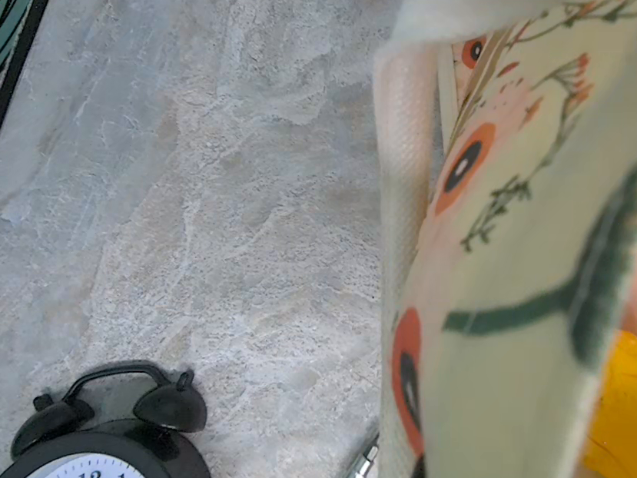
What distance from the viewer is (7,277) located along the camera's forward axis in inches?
14.40

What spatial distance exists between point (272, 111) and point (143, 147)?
84mm

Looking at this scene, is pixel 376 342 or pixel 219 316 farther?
pixel 219 316

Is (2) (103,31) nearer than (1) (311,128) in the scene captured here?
No

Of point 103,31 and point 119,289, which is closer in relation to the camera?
point 119,289

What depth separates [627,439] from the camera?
0.723 ft

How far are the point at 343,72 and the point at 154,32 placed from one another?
0.134 metres

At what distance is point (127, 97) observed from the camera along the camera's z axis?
37.7 centimetres

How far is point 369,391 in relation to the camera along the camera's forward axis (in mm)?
313

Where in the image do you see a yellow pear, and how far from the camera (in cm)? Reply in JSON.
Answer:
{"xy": [635, 443], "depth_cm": 22.0}

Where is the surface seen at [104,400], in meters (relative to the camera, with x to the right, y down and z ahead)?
(-0.115, 0.083, 0.340)

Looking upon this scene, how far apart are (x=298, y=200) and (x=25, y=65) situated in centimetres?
20.7

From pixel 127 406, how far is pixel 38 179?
0.481ft

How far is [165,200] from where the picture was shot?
0.358 meters

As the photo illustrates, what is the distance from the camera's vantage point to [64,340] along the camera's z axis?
1.154 feet

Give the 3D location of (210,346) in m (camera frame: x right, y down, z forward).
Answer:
(-0.058, 0.057, 0.335)

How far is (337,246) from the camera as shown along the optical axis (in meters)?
0.333

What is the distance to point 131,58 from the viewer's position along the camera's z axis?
38.2cm
